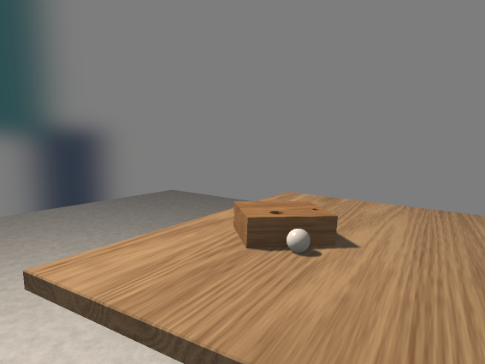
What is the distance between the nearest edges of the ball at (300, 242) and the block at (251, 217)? 0.006 m
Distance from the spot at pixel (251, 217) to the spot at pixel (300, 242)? 0.093 m
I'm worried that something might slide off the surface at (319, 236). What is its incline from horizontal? 90°
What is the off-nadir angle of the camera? 83°
